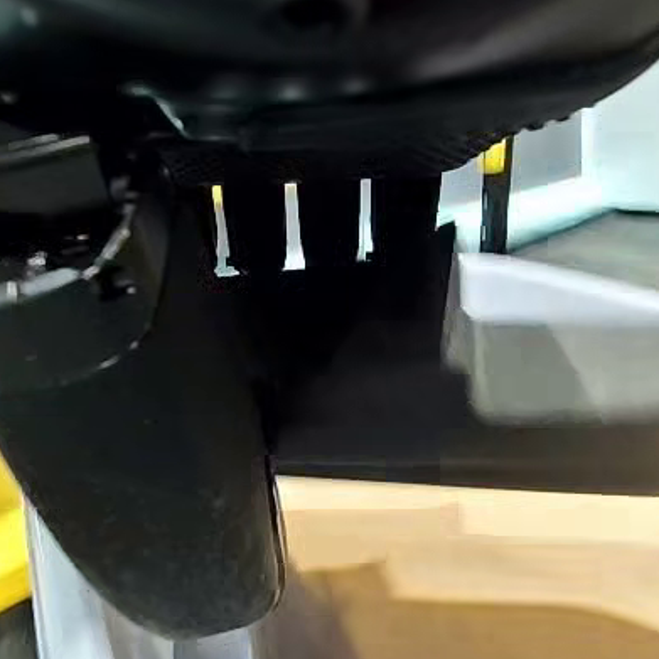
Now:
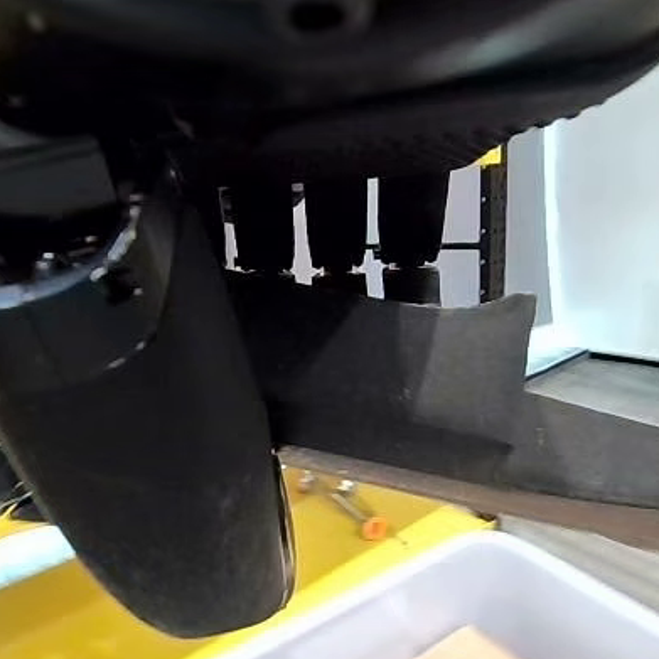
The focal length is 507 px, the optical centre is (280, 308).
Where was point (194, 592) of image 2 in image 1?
on the gripper
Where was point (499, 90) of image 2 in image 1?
on the gripper
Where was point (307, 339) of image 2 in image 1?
moved
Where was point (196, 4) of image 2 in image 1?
on the gripper
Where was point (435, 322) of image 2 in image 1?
moved
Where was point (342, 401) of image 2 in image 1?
moved
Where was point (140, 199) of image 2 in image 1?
on the gripper
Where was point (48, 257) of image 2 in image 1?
on the gripper
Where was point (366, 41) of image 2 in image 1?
on the gripper
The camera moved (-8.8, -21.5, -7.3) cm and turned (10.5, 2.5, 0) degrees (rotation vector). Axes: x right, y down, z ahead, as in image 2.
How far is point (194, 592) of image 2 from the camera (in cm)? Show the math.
Same point in image 1: it moves with the camera, so can't triangulate
Depth ≈ 7.0 cm
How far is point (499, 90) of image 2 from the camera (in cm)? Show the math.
Same point in image 1: it moves with the camera, so can't triangulate
Depth ≈ 5.5 cm
